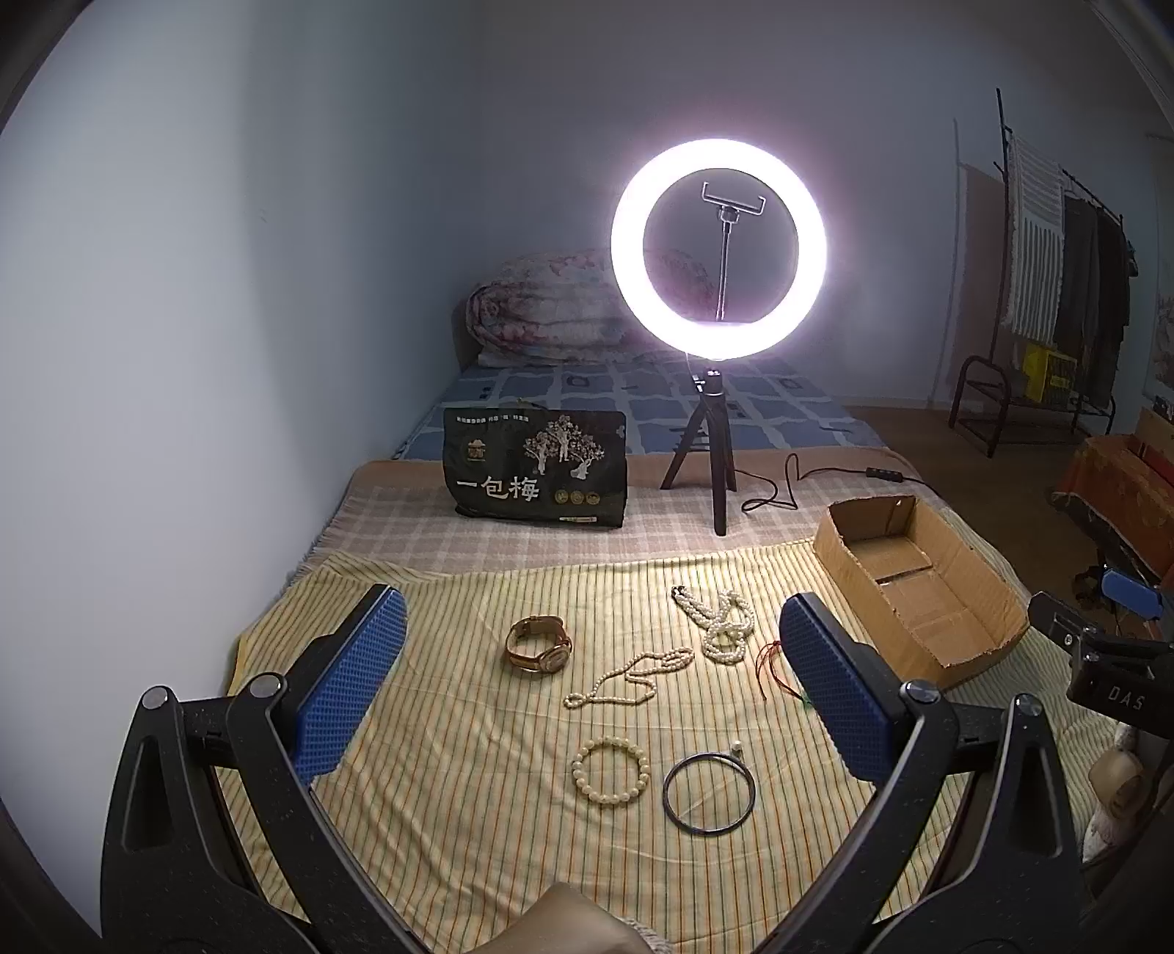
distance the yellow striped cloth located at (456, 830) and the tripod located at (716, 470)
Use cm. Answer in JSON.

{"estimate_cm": 49.2}

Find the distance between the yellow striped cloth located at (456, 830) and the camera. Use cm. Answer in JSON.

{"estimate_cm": 23.9}

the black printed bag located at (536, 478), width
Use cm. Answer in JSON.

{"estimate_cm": 14.4}

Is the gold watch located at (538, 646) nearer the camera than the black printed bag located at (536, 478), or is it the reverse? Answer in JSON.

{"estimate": "gold watch"}

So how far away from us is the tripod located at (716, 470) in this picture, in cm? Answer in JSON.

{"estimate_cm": 56.6}

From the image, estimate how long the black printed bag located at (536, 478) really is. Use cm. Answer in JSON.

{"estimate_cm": 24.2}

